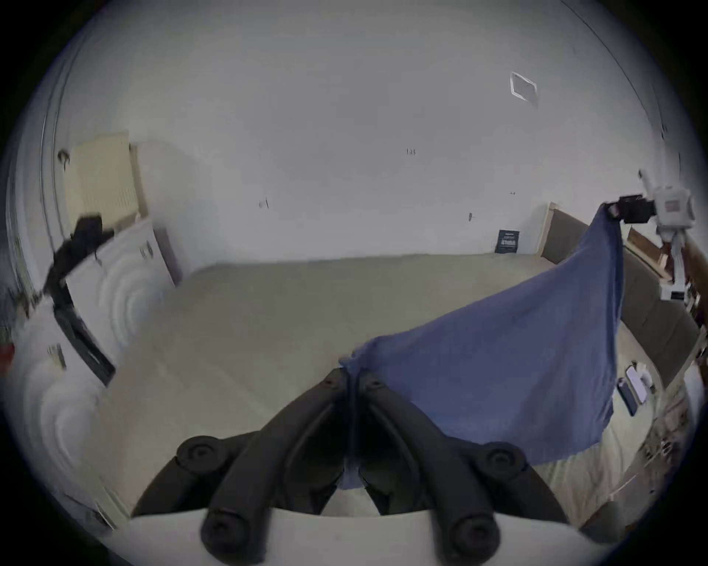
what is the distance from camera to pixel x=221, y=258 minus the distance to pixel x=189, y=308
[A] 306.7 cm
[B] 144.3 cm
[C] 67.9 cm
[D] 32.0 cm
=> [D]
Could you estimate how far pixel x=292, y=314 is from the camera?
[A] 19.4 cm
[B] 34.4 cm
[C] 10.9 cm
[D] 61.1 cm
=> [D]
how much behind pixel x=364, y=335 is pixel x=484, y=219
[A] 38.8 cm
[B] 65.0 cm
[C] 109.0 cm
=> [A]
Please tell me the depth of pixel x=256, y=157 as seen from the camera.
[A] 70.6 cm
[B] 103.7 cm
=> [A]
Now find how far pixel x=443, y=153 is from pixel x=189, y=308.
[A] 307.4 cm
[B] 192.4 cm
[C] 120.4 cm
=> [C]
